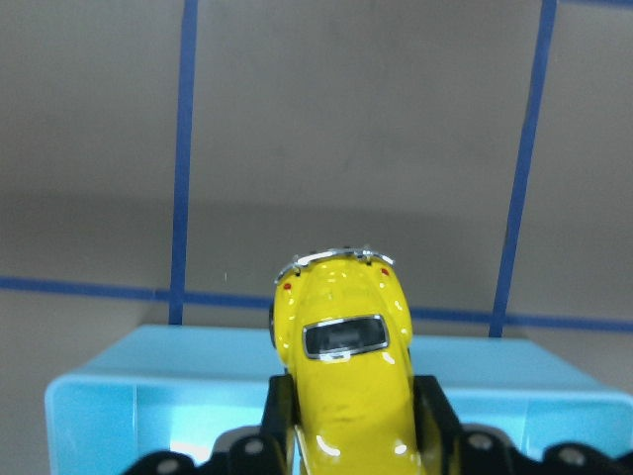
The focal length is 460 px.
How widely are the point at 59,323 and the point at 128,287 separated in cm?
5.8

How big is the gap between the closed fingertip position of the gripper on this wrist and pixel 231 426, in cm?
22.9

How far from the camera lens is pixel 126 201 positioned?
1.071 ft

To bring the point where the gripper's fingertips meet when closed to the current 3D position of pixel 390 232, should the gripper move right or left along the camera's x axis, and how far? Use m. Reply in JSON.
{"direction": "right", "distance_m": 0.041}

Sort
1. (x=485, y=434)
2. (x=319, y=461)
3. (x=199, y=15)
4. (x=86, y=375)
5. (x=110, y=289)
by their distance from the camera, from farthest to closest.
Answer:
(x=110, y=289)
(x=199, y=15)
(x=86, y=375)
(x=319, y=461)
(x=485, y=434)

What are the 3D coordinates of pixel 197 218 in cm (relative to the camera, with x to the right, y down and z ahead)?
(-8.7, -1.4, 33.0)

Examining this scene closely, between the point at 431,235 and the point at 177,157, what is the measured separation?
0.624 feet

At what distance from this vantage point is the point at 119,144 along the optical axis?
32.0 cm

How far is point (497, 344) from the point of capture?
0.336 m

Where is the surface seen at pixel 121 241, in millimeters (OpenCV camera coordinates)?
(-142, 3, 331)

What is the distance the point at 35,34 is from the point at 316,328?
0.296m

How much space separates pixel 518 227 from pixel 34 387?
1.256 feet

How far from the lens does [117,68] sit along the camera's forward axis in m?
0.311

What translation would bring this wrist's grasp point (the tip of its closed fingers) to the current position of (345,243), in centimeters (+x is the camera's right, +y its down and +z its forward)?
(0.8, -5.3, 17.6)

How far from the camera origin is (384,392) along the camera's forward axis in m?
0.140

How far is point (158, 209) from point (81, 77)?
102mm

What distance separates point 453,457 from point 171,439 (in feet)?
0.998

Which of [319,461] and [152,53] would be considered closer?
[319,461]

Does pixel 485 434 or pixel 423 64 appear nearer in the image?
pixel 485 434

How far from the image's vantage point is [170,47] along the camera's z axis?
31.0 cm

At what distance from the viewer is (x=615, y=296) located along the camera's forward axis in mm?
350

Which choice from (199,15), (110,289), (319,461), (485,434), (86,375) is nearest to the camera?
(485,434)

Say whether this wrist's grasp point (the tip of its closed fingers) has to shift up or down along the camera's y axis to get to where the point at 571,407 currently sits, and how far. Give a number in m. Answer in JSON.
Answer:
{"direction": "down", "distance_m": 0.059}

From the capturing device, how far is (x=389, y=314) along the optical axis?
15.6 cm

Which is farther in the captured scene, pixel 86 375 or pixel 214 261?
pixel 214 261

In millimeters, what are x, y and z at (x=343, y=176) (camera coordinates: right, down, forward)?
(18, -44, 328)

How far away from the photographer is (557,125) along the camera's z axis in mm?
327
